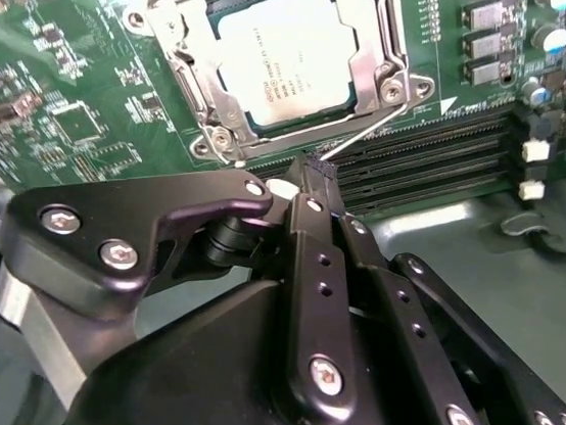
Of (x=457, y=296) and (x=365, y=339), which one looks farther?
(x=457, y=296)

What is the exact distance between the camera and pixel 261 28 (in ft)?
0.442

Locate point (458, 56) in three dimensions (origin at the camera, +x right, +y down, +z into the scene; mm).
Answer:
(65, -58, 148)

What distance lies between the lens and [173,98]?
16.0 cm

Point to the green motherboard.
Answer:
(77,81)

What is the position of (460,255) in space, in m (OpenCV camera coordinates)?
(0.079, 0.019, 0.180)

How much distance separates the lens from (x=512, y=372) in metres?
0.091

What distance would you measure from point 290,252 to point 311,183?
4.9cm

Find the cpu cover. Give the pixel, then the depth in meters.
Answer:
[368,45], 0.140 meters

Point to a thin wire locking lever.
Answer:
[364,134]

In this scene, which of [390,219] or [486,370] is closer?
[486,370]

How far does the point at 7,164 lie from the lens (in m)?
0.180

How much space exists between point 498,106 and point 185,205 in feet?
0.440

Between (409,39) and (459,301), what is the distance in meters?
0.093

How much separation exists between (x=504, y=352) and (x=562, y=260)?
0.288 ft

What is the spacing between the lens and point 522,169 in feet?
0.530

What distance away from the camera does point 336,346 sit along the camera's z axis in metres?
0.071

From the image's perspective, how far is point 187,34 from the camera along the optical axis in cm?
13.7

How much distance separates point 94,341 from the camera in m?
0.067

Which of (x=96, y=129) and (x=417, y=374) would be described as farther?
(x=96, y=129)
